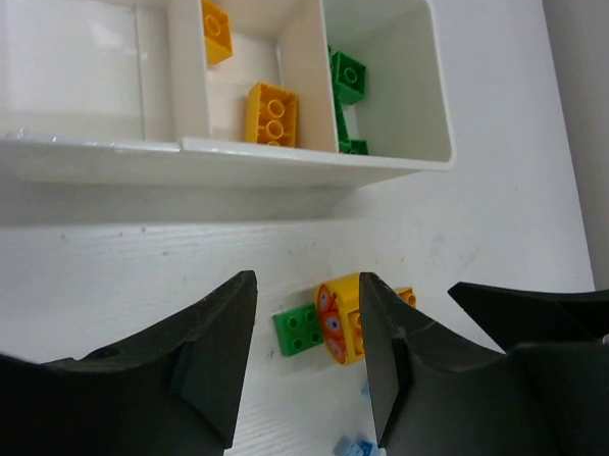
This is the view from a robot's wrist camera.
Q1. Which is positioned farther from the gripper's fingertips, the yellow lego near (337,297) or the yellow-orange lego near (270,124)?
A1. The yellow-orange lego

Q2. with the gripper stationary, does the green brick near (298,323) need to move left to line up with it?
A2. No

